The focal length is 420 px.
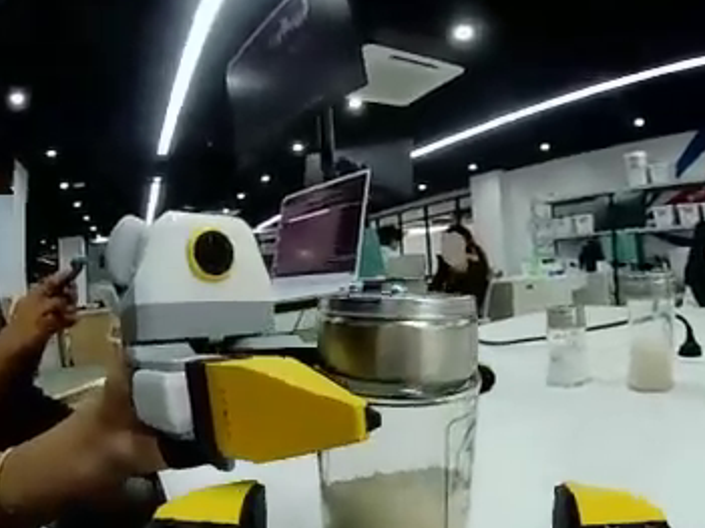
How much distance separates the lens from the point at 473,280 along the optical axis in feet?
8.18

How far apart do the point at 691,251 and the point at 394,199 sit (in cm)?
141.8

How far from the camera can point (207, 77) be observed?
3500mm

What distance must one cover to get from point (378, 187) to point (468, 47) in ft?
6.39

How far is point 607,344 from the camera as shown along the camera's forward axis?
0.59m

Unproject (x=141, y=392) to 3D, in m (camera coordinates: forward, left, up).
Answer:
(0.129, 0.074, -0.042)

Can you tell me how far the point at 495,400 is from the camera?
0.41 metres

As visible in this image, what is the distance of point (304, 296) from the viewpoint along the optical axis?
0.77 metres

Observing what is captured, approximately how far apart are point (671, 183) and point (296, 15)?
5090 mm

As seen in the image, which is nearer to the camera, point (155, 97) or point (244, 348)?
point (244, 348)

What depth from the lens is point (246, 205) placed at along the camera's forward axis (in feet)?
19.58

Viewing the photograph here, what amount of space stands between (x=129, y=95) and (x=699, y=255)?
4.45 meters

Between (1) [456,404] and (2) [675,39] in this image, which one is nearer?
(1) [456,404]

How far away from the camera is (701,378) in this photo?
34.1cm

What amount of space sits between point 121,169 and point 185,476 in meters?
6.19

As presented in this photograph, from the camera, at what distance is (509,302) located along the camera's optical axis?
3.54 meters

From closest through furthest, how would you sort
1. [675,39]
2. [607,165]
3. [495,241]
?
[675,39] → [607,165] → [495,241]

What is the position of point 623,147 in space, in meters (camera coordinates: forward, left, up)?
(4.716, -3.564, 1.664)

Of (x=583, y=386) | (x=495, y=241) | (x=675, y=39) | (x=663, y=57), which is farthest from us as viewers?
(x=495, y=241)

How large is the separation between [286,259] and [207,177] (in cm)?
543.3

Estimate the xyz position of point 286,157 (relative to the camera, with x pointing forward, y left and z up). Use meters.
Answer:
(5.258, 0.860, 1.354)

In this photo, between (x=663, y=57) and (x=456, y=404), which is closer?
(x=456, y=404)

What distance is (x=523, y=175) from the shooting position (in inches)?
226.93
